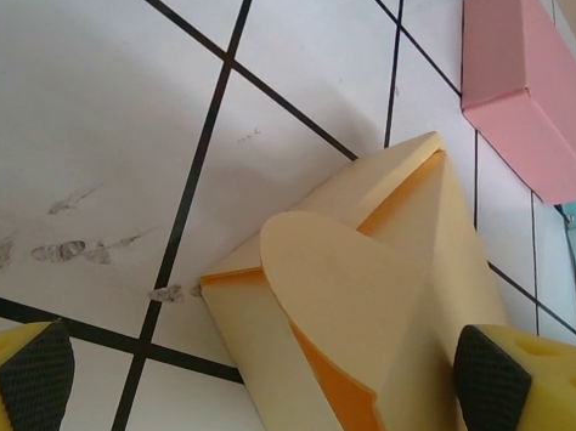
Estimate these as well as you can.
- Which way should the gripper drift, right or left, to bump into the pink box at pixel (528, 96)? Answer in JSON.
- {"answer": "right"}
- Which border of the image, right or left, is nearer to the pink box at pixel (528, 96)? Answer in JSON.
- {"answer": "right"}
